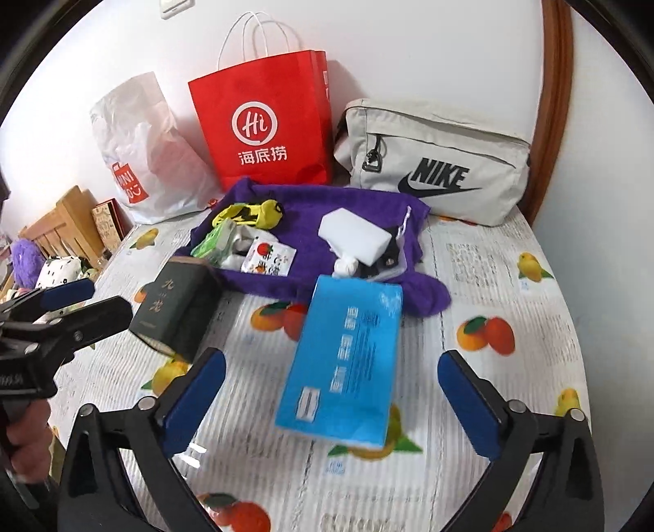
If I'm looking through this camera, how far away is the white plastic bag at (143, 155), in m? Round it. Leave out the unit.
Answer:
0.32
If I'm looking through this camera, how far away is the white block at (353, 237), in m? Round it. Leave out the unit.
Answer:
0.31
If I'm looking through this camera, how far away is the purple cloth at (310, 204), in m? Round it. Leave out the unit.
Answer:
0.43
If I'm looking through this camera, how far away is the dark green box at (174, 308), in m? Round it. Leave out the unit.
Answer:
0.24
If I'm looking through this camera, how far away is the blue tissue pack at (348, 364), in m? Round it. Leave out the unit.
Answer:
0.20
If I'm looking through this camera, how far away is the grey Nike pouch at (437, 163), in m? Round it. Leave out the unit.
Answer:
0.34
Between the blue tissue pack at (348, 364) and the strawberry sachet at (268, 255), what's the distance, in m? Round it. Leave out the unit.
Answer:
0.20
